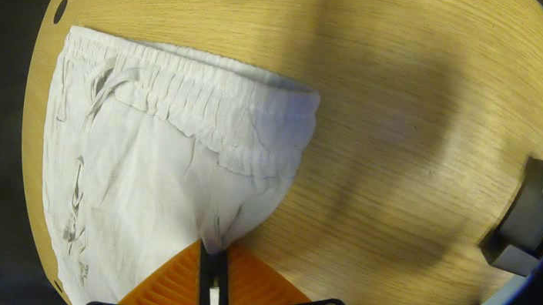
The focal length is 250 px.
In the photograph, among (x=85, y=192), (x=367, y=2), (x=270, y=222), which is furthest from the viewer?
(x=85, y=192)

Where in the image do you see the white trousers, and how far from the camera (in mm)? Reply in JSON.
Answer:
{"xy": [146, 163], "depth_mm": 152}

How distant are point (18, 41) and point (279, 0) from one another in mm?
570

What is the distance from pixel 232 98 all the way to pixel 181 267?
102 mm

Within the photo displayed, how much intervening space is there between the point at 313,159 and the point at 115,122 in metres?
0.15

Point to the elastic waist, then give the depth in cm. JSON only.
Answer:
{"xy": [208, 102], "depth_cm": 12.9}

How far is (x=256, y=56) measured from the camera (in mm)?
125

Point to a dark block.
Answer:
[527,217]

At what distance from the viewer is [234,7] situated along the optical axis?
12.6cm

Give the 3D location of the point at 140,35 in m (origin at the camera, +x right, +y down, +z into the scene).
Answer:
(-0.101, -0.109, 0.158)

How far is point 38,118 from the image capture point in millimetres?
282

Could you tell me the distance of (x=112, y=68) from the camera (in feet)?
0.53

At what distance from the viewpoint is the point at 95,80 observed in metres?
0.17

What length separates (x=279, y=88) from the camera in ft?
0.39

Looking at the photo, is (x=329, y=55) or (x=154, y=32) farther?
(x=154, y=32)

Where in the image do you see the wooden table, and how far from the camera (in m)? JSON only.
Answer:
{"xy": [393, 48], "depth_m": 0.098}

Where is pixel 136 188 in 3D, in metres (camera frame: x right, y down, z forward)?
(-0.096, 0.031, 0.159)

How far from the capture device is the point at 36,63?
0.29 m

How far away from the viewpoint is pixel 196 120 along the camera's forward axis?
132mm

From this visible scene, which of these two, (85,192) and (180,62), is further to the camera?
(85,192)

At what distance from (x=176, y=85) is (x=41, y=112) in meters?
0.34
